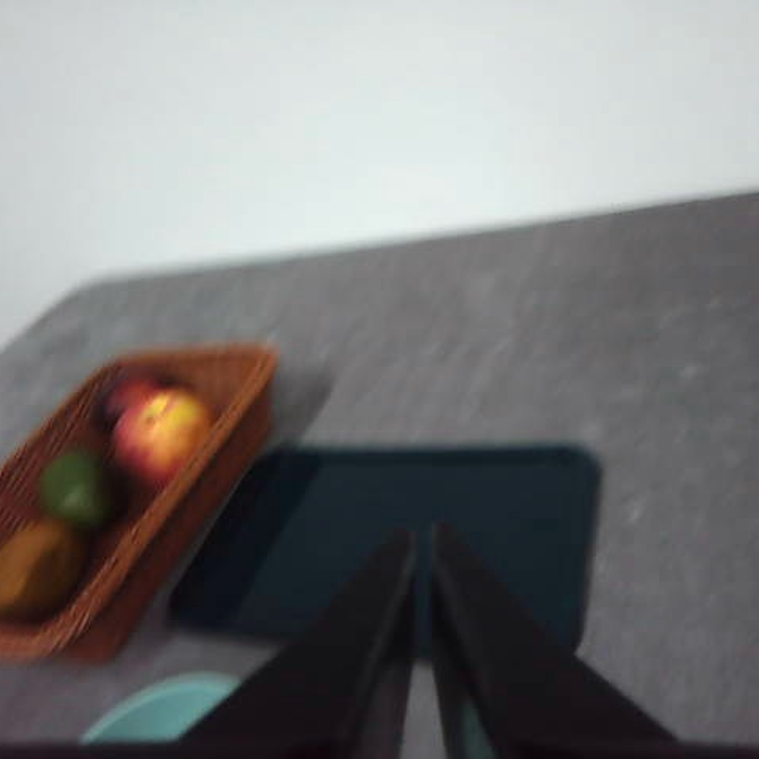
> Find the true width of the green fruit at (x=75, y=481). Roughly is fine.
The green fruit at (x=75, y=481): about 49 mm.
